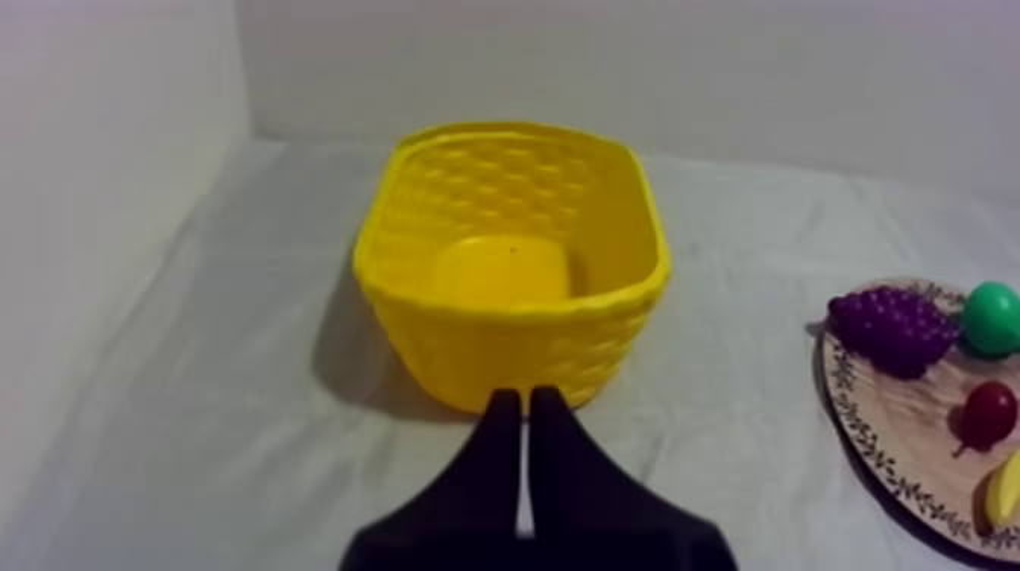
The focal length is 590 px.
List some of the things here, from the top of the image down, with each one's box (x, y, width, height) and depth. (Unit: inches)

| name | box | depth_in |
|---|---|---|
| yellow plastic basket | [354, 123, 315, 290] | 20.7 |
| round patterned plate | [821, 279, 199, 283] | 14.6 |
| green toy fruit | [962, 282, 58, 73] | 16.0 |
| purple grape bunch | [827, 286, 134, 92] | 15.6 |
| red toy fruit | [959, 381, 59, 69] | 13.2 |

